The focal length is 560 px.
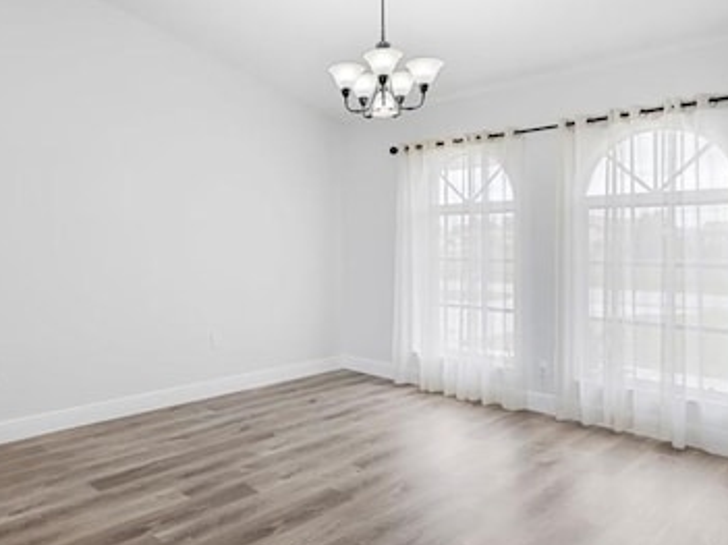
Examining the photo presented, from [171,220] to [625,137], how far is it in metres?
3.55

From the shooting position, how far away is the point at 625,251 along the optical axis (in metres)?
4.39

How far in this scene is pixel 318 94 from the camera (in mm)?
5456

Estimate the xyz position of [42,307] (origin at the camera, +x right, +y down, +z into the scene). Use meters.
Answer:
(-2.32, 0.26, 3.71)

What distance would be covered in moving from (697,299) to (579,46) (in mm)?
1927

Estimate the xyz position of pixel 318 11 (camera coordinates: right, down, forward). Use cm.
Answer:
(-37, -194, 407)

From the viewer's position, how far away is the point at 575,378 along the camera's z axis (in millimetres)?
4621

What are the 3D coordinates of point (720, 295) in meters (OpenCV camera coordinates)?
(2.25, 0.14, 4.09)

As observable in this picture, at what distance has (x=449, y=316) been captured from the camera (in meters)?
5.35

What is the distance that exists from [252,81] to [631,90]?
3.14 metres

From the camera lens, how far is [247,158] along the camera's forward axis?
5189mm

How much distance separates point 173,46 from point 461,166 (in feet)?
9.08

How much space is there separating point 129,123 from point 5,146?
3.27 feet

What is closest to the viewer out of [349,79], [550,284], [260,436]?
[349,79]

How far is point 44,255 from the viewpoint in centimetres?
371

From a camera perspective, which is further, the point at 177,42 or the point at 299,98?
the point at 299,98

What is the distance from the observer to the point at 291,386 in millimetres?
5384

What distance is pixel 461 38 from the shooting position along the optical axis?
14.1 feet

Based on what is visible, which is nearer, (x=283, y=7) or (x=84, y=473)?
(x=84, y=473)

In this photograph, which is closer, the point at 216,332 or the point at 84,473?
the point at 84,473

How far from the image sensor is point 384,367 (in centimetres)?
588

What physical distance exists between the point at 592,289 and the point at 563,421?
104 cm

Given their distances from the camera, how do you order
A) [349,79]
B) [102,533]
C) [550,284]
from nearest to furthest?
[102,533], [349,79], [550,284]
